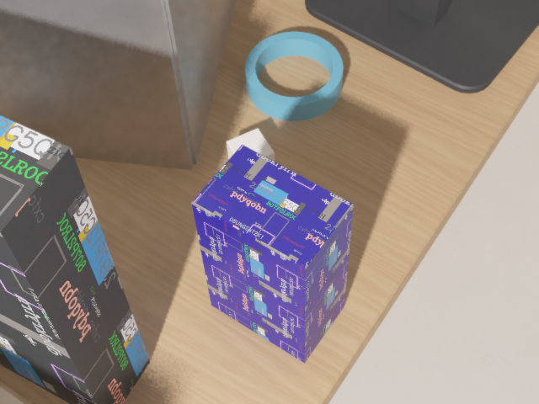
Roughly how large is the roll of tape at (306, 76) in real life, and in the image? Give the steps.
Actual span: about 9.3 cm
Edges: (246, 76), (342, 76)
Apparent span = 342 - 246 = 96 px
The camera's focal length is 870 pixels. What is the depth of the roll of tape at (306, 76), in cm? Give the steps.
Distance = focal length * actual span / apparent span = 870 * 9.3 / 96 = 84.3 cm
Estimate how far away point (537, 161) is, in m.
1.765
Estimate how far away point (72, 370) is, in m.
0.600
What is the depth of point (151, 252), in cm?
76.9
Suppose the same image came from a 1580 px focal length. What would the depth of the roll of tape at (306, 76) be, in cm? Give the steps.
Distance = focal length * actual span / apparent span = 1580 * 9.3 / 96 = 153.1 cm
